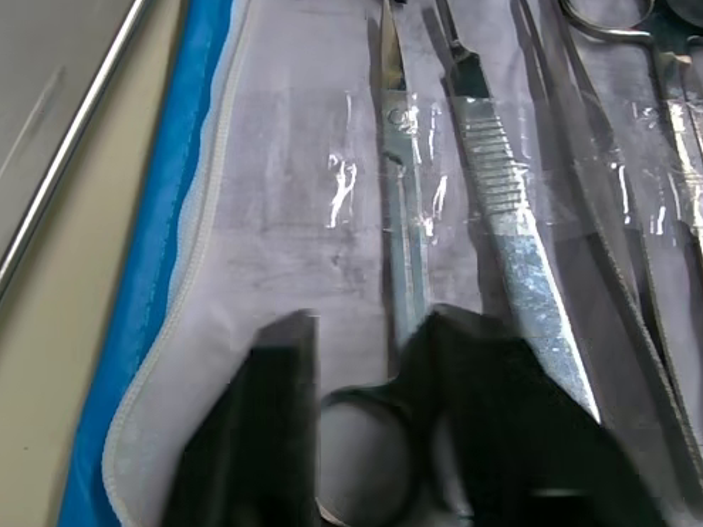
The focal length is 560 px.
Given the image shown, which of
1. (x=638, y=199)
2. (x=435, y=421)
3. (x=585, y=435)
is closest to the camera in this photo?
(x=585, y=435)

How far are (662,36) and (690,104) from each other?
1.9 centimetres

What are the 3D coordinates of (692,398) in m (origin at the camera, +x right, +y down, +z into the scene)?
(0.060, 0.024, 0.100)

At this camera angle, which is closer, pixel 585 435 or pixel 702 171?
pixel 585 435

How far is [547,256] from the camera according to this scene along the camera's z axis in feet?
0.36

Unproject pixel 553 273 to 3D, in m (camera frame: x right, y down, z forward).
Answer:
(0.039, 0.002, 0.109)

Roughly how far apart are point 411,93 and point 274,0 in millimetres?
47

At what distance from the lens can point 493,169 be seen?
0.389 ft

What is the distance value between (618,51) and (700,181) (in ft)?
0.12

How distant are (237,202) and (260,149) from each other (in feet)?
0.05

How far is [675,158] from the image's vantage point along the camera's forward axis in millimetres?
118

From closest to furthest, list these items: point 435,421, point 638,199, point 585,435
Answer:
point 585,435 → point 435,421 → point 638,199

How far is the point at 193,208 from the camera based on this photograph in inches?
4.47

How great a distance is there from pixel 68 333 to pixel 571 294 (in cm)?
10.6

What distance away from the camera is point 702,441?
9.8 cm

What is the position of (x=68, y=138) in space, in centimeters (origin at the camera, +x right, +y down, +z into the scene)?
(-7.0, -3.1, 13.4)

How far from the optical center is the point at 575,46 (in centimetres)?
13.3

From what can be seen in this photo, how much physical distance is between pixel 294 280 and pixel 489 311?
37mm

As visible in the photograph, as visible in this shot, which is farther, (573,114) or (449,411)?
(573,114)

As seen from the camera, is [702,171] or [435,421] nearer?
[435,421]

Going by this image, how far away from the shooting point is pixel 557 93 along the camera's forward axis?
12.6 cm

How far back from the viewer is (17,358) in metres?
0.12

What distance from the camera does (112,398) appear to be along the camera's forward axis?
94 millimetres
